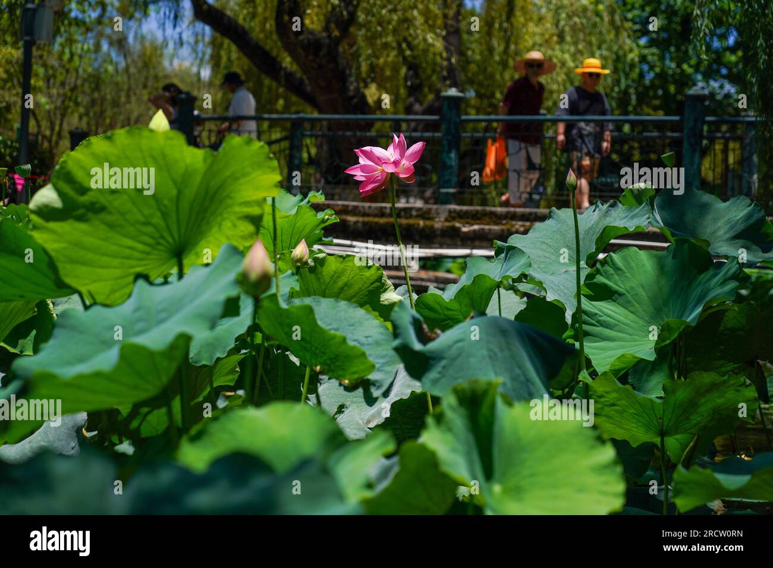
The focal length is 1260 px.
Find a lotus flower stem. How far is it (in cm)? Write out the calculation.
Pixel: (577, 275)
Edges: (569, 170), (585, 397)
Span in pixels = √((585 − 569)² + (397 − 170)²) = 228 px
Actual span ≈ 64.3 cm
Distance from the camera = focal length × actual span ÷ span in pixels = 1260 × 64.3 ÷ 228 = 355.3 cm
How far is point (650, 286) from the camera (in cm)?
373.7
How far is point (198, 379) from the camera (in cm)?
351.4
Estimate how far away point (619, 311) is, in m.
3.735
